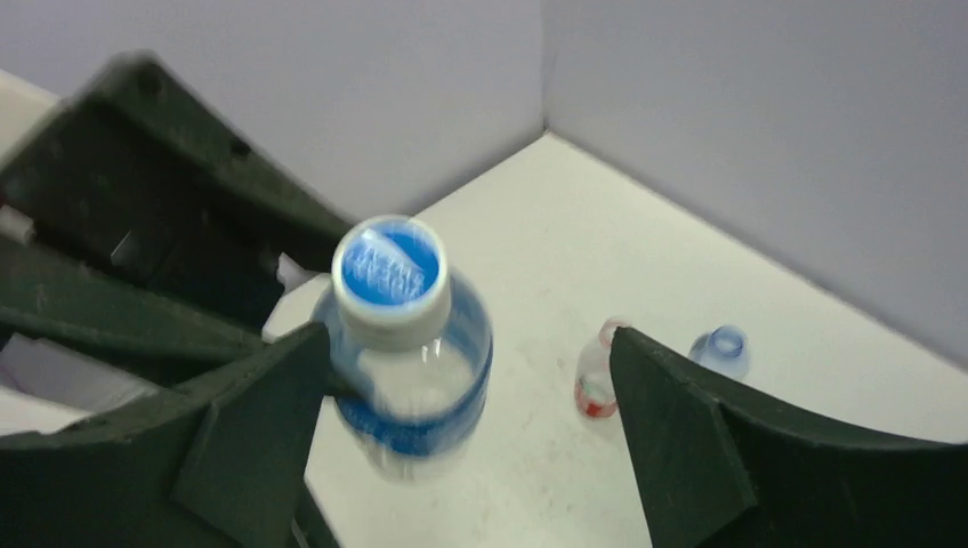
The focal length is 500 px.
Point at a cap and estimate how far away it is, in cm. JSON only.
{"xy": [392, 276], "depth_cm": 12.4}
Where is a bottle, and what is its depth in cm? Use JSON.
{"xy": [401, 313], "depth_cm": 12.1}
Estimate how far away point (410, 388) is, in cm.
15.5
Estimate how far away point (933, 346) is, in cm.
62.0
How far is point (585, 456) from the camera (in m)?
0.592
